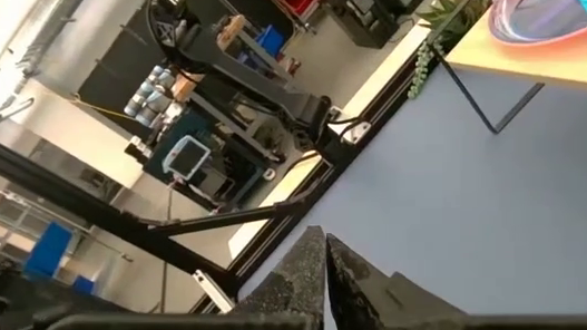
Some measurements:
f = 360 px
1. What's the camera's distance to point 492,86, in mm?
I'd say 570 mm.
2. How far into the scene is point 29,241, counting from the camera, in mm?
It's roughly 3643 mm from the lens.
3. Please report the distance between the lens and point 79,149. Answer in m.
Looks like 4.543 m.
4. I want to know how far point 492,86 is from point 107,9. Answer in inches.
Straight line: 188.2 in.
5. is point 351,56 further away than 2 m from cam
yes
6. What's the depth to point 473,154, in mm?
I'd estimate 520 mm.
